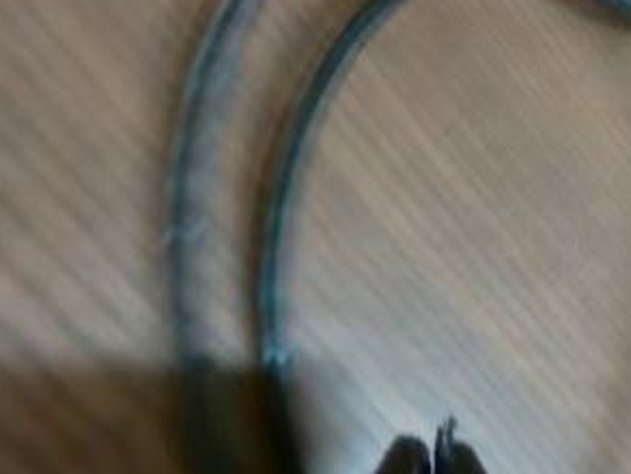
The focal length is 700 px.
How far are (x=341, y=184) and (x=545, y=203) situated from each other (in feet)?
0.158

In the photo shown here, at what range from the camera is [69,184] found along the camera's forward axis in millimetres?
113

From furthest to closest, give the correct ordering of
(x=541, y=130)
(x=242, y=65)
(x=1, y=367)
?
(x=541, y=130) → (x=242, y=65) → (x=1, y=367)

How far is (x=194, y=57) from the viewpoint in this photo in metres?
0.124

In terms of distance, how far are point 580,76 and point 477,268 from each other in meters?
0.058

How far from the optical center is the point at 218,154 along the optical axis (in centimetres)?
12.2

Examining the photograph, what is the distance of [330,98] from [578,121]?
0.062m

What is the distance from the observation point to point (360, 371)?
12.3cm

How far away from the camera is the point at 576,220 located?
14.8 centimetres

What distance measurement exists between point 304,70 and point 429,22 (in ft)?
0.104

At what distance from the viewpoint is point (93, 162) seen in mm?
115

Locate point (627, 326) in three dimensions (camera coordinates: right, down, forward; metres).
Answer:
(0.070, 0.020, 0.149)

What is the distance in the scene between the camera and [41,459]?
10.5 centimetres

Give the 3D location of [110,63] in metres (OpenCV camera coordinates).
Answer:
(-0.032, -0.028, 0.119)

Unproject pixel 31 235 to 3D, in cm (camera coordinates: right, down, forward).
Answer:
(-4.0, 0.0, 11.0)

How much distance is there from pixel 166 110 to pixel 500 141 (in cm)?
6.7

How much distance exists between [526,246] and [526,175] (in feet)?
0.052

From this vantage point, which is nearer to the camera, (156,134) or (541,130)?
(156,134)

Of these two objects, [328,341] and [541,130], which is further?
[541,130]

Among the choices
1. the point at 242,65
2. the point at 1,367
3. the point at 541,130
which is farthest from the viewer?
the point at 541,130

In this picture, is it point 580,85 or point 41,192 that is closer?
point 41,192

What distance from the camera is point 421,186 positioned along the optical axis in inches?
5.30

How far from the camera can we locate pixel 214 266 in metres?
0.118
